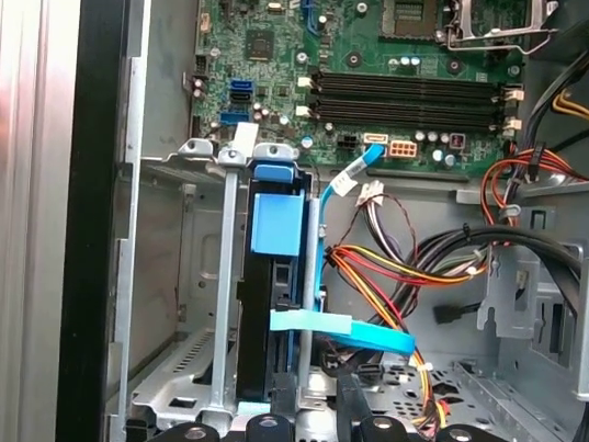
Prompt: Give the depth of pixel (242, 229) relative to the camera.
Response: ~197 millimeters.

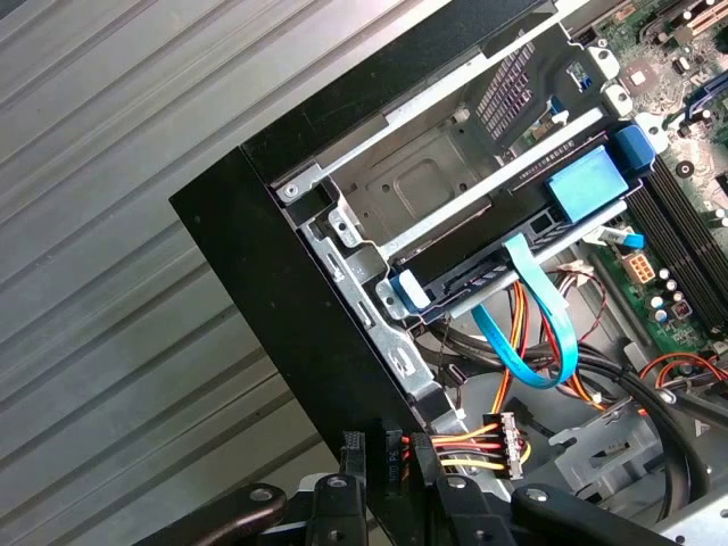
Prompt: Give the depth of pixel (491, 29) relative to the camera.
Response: ~164 millimeters.

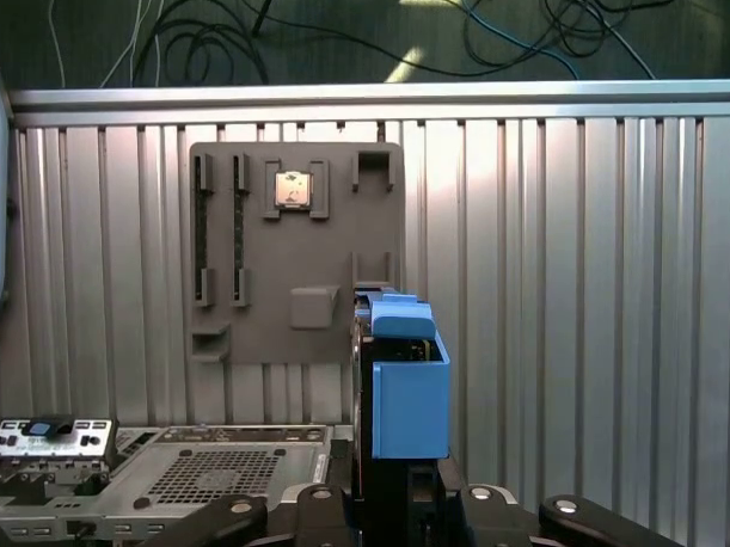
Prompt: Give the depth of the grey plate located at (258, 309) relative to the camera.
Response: ~464 millimeters.

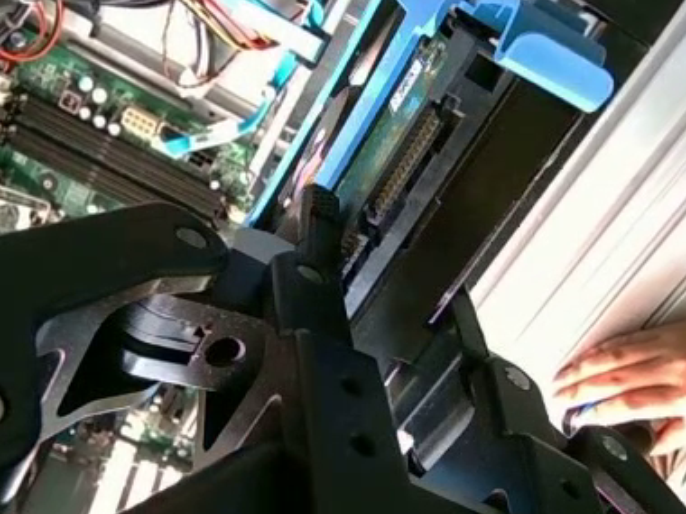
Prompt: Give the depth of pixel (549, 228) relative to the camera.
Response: ~482 millimeters.

